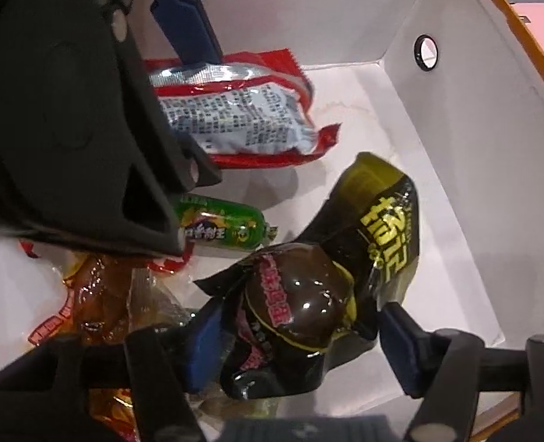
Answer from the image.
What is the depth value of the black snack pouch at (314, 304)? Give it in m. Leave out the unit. 0.131
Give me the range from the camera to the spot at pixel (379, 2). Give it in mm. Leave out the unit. 230
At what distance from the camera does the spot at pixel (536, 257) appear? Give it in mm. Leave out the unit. 193
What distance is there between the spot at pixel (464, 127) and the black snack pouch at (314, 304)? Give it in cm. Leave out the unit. 15.9
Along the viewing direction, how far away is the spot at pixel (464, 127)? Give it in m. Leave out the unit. 0.229
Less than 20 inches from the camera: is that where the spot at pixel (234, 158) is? yes
